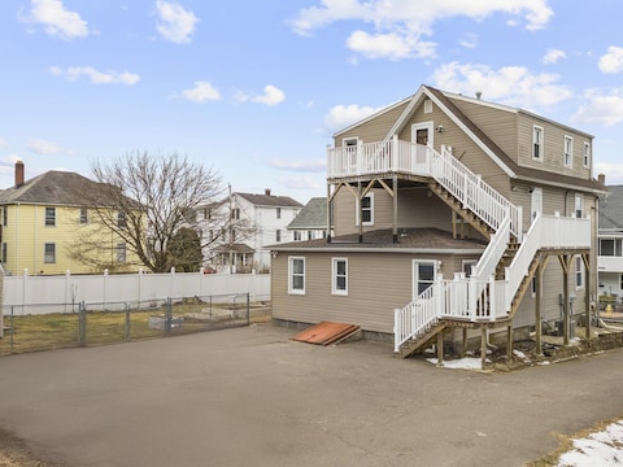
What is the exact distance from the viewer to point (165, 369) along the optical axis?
1457 cm

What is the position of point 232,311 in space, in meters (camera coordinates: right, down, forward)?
(-3.67, 3.68, 25.94)

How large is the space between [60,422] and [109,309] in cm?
2015

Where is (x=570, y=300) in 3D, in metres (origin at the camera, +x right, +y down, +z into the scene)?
(10.56, 2.72, 22.11)

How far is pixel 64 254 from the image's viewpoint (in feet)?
126

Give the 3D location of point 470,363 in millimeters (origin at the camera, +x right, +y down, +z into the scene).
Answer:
(4470, 3664, 15322)

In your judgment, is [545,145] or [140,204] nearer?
[545,145]

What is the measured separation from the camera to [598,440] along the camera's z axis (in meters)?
9.10

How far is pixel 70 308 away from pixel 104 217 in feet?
24.1

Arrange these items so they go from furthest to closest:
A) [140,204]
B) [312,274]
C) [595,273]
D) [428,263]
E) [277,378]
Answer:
[140,204]
[595,273]
[312,274]
[428,263]
[277,378]

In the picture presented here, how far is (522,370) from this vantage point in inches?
584

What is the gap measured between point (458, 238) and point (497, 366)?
5.59 metres

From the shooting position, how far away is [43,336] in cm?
2014

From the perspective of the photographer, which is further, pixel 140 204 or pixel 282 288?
pixel 140 204

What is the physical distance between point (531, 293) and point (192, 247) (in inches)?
796

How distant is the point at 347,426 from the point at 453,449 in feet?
6.55

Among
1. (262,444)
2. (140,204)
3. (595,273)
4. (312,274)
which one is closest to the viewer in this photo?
(262,444)

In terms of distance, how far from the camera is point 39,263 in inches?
1483

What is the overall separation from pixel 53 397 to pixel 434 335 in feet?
31.6

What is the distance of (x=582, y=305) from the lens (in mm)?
23922

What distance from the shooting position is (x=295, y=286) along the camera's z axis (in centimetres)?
2197

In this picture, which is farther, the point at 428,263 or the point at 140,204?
the point at 140,204

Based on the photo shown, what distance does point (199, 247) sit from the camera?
3354cm
